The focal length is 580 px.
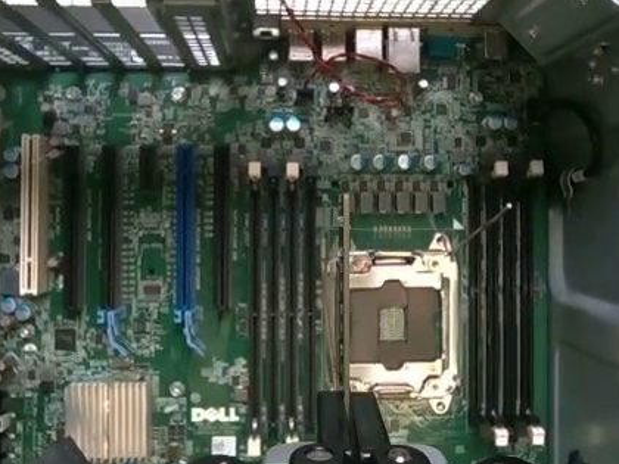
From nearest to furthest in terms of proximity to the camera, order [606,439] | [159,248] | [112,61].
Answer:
1. [606,439]
2. [112,61]
3. [159,248]

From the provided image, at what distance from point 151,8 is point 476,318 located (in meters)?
0.24

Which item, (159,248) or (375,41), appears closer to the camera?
(375,41)

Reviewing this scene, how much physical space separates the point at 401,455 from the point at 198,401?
248 mm

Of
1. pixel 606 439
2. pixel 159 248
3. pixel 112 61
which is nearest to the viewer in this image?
pixel 606 439

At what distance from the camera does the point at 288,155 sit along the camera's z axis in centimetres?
33.1

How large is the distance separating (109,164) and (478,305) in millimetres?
223

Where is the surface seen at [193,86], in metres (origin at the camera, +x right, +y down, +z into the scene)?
(-0.066, -0.084, 0.327)

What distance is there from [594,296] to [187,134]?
0.23 metres

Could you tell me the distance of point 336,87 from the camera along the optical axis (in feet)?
1.05

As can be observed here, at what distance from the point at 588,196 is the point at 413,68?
0.375 feet

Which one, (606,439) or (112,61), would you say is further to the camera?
(112,61)

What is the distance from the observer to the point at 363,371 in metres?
0.34

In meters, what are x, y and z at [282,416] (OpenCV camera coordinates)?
(-0.015, 0.103, 0.333)

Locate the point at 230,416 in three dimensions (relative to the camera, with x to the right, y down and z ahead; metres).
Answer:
(-0.045, 0.104, 0.335)

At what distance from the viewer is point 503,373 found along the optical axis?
1.122ft

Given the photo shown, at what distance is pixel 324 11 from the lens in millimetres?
284

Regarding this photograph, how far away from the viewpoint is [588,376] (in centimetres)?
30.3

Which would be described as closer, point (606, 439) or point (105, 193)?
point (606, 439)

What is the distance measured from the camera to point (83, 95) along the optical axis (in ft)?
1.06

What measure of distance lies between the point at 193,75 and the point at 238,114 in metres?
0.03

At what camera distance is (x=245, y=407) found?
335 mm

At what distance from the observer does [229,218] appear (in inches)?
12.83
